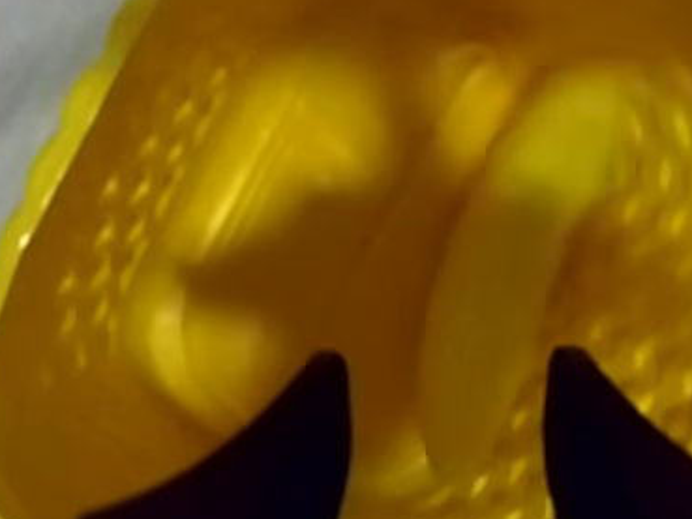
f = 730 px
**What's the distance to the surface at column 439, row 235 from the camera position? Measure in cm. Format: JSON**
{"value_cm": 25.1}

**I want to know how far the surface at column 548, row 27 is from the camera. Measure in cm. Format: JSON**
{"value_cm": 21.1}

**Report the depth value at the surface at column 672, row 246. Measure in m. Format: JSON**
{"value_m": 0.207}

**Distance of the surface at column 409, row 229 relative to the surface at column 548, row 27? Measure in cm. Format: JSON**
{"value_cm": 8.4}

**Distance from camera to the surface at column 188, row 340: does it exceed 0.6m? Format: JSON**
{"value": false}

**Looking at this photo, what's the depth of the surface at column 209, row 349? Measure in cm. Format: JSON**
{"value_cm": 25.0}

